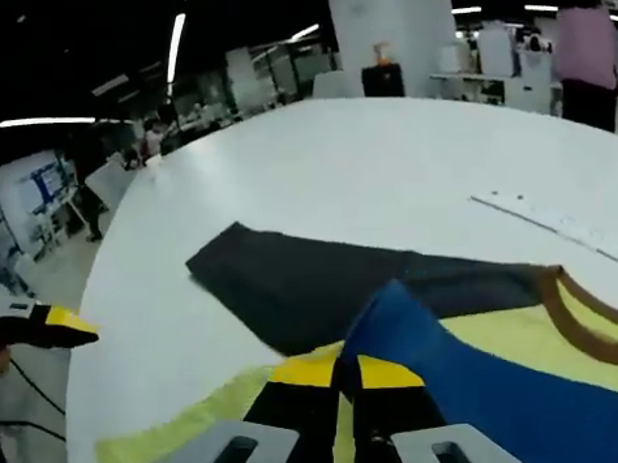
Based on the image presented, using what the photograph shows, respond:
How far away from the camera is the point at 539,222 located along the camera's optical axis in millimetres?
228

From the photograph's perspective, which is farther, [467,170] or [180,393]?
[467,170]

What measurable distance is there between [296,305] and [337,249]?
0.268 ft

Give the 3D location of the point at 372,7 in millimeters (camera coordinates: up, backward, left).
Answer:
(2232, -2025, -552)

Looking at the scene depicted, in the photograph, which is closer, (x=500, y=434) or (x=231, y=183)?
(x=500, y=434)

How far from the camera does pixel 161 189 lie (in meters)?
0.757

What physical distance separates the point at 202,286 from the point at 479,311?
282mm

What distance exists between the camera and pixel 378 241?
0.935 ft

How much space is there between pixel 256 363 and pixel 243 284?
0.095m

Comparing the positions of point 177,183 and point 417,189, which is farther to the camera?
point 177,183

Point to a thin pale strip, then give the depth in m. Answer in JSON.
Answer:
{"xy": [573, 232], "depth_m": 0.195}

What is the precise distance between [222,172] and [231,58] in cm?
498.7

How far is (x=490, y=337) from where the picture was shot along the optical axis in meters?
0.151

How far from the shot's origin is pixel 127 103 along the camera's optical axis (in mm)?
4116

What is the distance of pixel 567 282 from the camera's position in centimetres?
15.2

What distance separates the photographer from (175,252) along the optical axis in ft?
1.287

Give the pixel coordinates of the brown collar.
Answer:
(597,322)

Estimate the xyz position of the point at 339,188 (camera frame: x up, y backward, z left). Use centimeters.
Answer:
(6.5, -41.6, -4.6)

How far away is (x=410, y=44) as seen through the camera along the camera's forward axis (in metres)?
2.082
